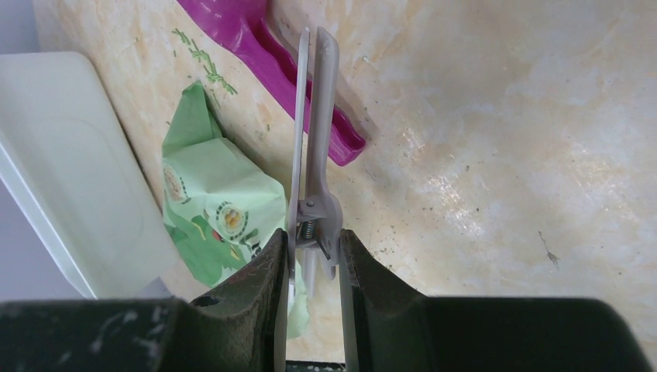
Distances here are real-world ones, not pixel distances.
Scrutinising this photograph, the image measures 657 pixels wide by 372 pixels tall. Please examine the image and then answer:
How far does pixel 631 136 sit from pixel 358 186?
0.164 m

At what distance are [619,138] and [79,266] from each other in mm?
591

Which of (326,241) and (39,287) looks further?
(39,287)

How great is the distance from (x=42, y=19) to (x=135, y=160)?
0.271 meters

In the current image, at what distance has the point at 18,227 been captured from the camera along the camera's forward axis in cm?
72.4

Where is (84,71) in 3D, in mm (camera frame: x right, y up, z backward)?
(-348, 166, -472)

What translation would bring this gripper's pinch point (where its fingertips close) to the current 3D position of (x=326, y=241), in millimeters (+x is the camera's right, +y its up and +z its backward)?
(3, -2, 7)

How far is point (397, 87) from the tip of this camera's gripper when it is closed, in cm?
11.2

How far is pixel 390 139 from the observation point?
0.749ft

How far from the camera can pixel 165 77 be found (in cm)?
37.8

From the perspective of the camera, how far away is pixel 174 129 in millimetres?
329

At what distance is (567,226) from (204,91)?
328mm

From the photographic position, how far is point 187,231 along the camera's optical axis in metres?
0.410

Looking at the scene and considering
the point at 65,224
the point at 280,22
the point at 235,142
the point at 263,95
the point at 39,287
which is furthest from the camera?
the point at 39,287

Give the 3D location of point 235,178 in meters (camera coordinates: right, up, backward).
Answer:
(-0.083, 0.009, -0.300)

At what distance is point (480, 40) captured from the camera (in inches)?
6.63

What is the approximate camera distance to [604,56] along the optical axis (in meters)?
0.142

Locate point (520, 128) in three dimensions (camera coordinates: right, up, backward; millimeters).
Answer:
(101, 32, -175)

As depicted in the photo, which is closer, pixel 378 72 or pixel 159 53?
pixel 378 72

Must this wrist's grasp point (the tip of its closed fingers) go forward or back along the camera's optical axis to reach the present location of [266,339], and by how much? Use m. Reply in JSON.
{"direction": "back", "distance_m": 0.074}

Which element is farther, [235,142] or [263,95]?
[235,142]

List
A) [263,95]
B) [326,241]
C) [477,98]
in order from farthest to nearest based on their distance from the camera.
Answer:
[263,95], [477,98], [326,241]

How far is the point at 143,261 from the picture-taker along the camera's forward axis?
0.546 m

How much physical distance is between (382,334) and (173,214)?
37.4cm

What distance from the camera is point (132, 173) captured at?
52.9 centimetres

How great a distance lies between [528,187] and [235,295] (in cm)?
17.3

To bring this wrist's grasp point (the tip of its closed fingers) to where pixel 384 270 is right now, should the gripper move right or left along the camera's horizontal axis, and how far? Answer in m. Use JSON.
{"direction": "right", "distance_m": 0.020}
